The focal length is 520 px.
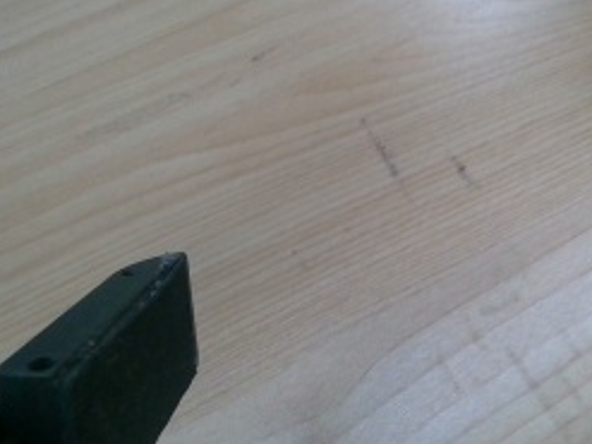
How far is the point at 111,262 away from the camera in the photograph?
0.19 m

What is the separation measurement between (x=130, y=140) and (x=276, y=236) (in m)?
0.08

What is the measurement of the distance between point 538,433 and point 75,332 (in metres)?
0.12

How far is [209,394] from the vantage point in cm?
15.7

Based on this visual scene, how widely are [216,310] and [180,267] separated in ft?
0.27

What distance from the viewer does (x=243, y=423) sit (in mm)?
151

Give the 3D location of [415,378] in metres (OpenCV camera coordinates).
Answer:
(0.035, 0.045, 0.145)

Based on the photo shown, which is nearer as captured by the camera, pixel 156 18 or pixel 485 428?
pixel 485 428

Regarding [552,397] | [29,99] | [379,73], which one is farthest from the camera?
[29,99]

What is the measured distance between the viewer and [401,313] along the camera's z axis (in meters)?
0.16

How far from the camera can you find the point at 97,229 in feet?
0.65

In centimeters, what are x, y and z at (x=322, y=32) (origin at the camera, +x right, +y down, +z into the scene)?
(1.2, -8.0, 22.5)

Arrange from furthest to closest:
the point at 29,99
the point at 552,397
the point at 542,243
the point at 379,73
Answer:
1. the point at 29,99
2. the point at 379,73
3. the point at 542,243
4. the point at 552,397

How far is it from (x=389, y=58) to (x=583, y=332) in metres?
0.13

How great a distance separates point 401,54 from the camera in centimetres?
21.0

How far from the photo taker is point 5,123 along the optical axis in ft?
0.78

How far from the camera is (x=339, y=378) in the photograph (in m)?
0.15

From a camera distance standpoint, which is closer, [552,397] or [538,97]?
[552,397]

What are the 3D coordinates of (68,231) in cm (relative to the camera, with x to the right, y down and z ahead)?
(-8.1, 0.4, 20.1)

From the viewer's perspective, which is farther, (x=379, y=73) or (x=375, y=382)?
(x=379, y=73)

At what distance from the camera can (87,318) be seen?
2.96 inches

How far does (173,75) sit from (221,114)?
3.4cm
